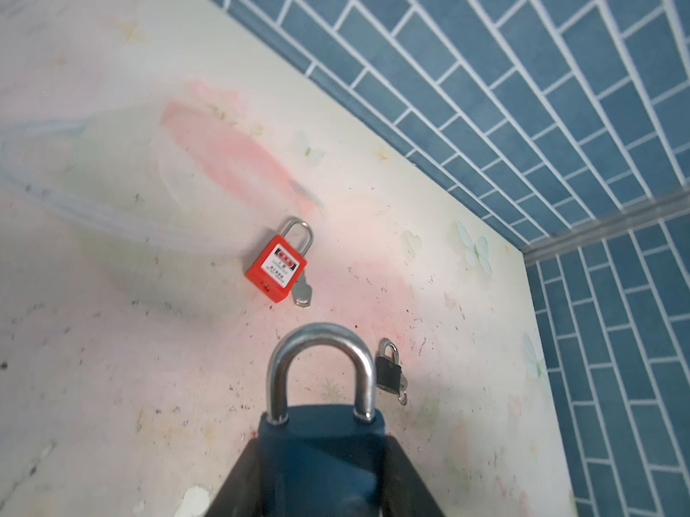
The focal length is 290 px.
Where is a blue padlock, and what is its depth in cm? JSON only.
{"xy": [320, 444], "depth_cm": 8.1}
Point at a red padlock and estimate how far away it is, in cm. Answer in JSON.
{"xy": [277, 268], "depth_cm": 25.9}
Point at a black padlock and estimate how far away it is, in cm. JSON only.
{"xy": [389, 370], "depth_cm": 31.4}
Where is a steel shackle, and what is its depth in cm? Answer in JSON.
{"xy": [311, 334], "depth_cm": 8.9}
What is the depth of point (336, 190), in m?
0.367
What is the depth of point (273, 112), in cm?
34.4
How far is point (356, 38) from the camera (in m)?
0.386
